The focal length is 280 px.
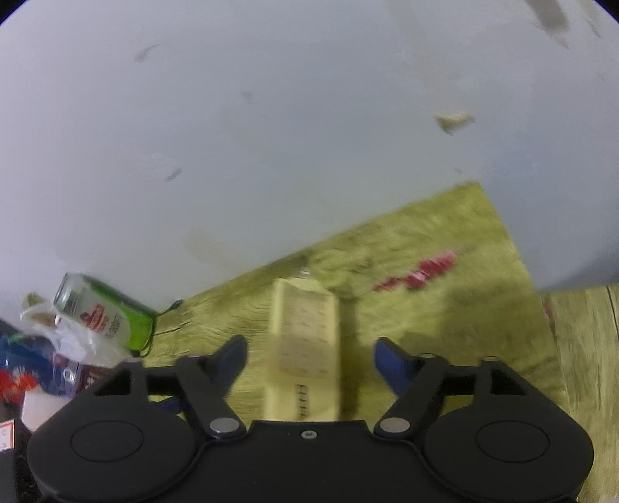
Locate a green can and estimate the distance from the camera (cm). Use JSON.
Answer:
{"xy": [105, 313], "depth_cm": 32.8}

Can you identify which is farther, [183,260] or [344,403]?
[183,260]

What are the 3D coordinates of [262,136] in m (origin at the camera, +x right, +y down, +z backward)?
(-0.035, -0.098, -0.193)

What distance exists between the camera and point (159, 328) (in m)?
0.388

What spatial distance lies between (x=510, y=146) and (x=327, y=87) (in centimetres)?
16.0

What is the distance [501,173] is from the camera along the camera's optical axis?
0.210 meters

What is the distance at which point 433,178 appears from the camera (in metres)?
0.222

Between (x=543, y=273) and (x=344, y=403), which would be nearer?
(x=344, y=403)

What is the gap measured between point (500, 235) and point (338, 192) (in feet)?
0.451

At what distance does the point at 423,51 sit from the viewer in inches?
5.33

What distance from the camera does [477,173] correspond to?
213 millimetres

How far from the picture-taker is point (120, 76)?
0.136 meters

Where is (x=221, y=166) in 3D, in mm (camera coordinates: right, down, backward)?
(-72, -83, -213)

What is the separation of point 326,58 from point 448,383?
0.183 metres

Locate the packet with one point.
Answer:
(306, 344)

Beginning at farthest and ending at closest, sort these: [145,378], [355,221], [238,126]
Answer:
[355,221]
[238,126]
[145,378]

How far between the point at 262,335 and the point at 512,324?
0.700 feet

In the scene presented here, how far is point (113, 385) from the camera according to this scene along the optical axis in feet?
0.218

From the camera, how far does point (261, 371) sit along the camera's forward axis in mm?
249
